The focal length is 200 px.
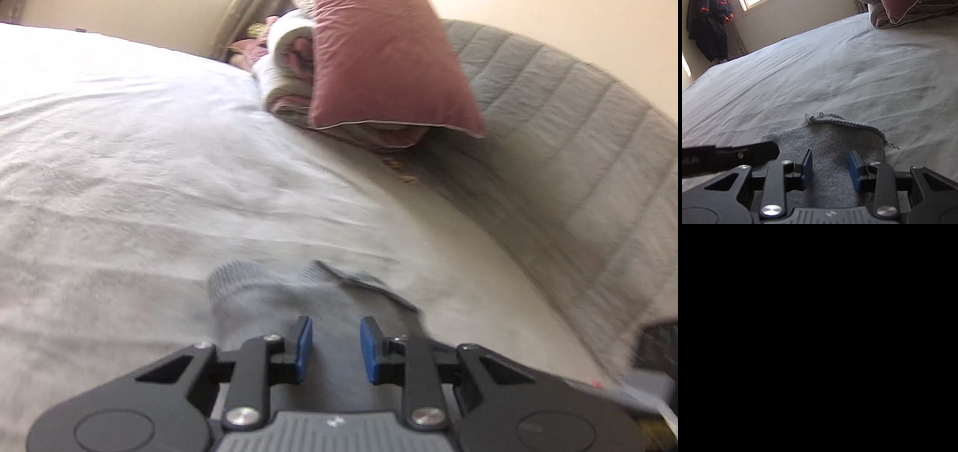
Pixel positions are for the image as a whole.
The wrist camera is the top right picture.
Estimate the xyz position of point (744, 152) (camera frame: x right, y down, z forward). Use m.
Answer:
(-0.060, 0.032, 0.144)

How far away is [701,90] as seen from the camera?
3.224 feet

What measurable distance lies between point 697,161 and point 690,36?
254.0 cm

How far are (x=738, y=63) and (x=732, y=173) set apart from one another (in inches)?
52.42

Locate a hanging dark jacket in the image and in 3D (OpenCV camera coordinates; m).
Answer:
[708,19], at (-1.356, -1.094, 1.879)

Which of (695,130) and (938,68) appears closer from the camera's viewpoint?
(938,68)

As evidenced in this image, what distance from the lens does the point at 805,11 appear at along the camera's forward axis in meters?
2.151

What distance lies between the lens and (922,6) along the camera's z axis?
58.9cm

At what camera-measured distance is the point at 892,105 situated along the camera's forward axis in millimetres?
273

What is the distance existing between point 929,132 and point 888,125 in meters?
0.058

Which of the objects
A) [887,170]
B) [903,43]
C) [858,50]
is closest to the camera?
[887,170]

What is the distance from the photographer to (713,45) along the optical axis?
2021mm

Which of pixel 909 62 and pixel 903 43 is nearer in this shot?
pixel 909 62

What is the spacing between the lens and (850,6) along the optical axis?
79.67 inches

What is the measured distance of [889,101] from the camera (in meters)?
0.283

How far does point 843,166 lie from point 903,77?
0.801 ft

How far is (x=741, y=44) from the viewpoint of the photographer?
7.981 feet

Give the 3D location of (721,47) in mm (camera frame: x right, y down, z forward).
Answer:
(-1222, -776, 2104)
